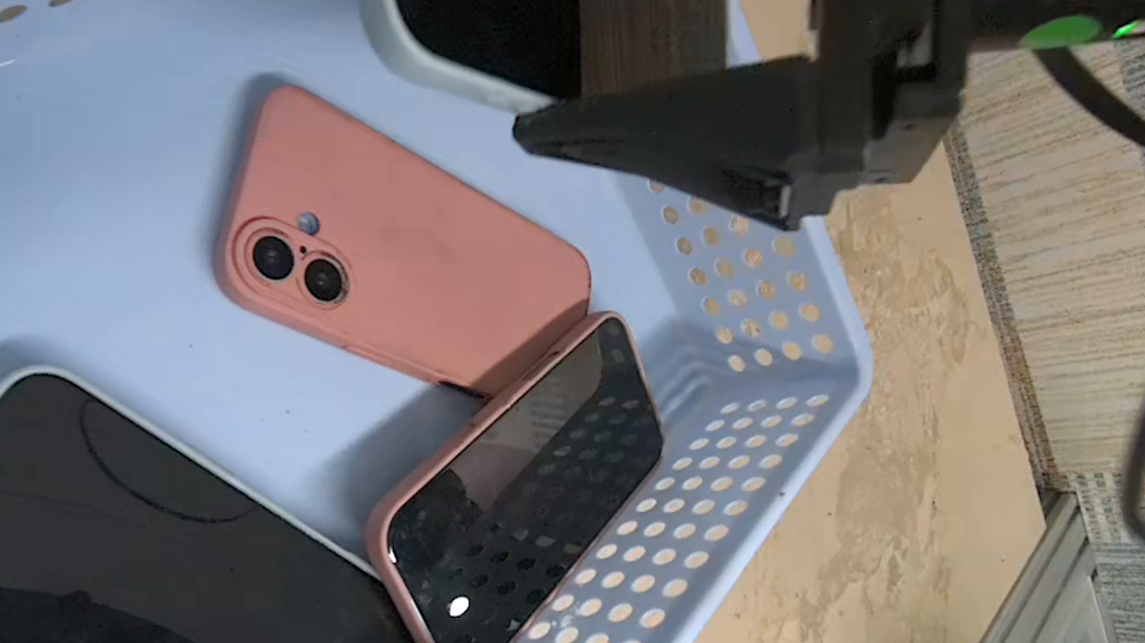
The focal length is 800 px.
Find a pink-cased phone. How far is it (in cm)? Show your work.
Pixel: (368, 251)
Edges: (240, 178), (544, 354)
Span in the image = √((544 − 240)² + (354 − 178)²) = 351 px
True span ≈ 12.4 cm
Depth = focal length × true span / span in the image = 800 × 12.4 / 351 = 28.3 cm
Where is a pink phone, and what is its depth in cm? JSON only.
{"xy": [496, 519], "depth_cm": 28.8}
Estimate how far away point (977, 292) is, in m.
0.599
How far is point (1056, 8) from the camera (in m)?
0.162
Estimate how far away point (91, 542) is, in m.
0.217
